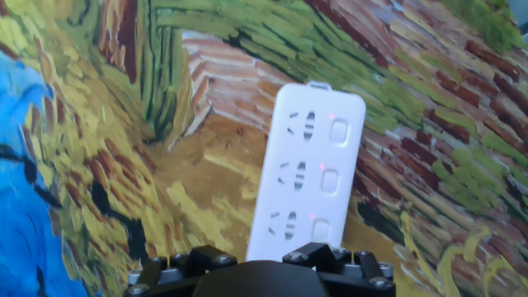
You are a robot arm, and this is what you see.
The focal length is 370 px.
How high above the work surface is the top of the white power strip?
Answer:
29 millimetres
